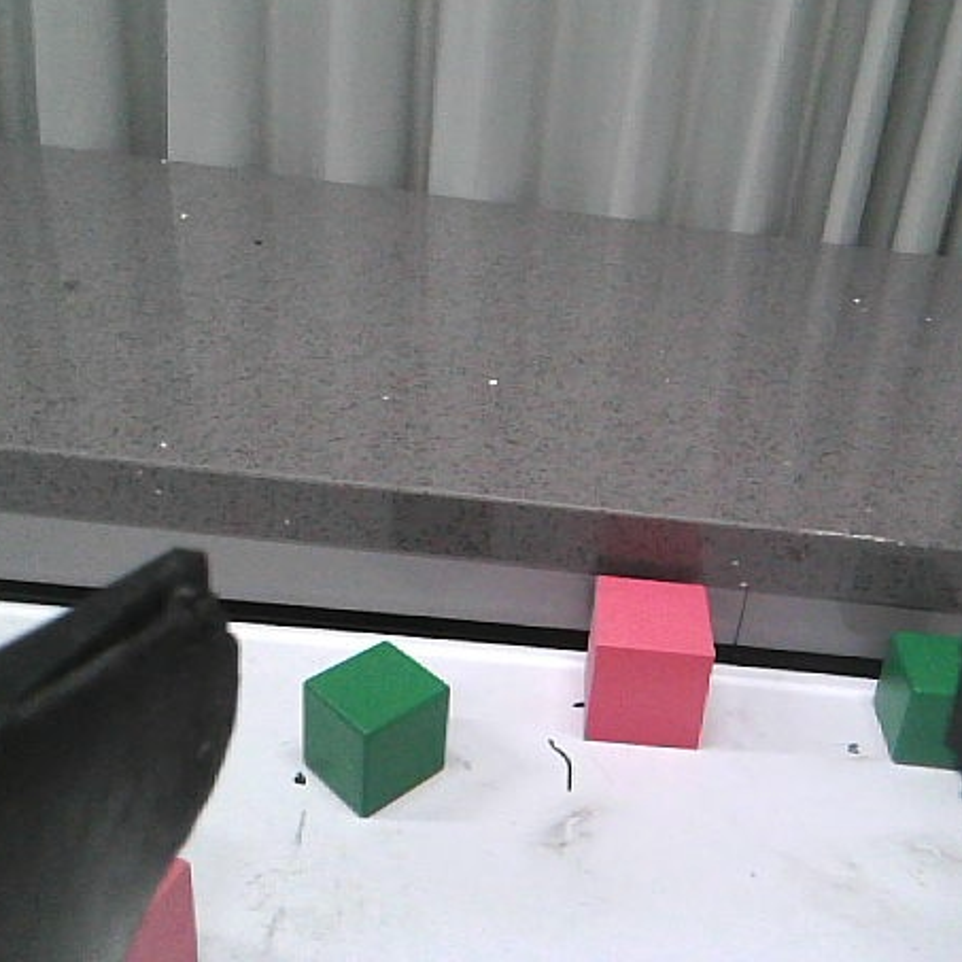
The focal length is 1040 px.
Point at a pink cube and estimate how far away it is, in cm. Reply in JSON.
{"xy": [648, 665], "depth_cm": 50.8}
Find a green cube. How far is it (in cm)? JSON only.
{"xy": [374, 712], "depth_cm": 46.1}
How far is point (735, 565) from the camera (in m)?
0.568
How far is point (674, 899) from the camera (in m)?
0.450
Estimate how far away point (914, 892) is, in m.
0.469
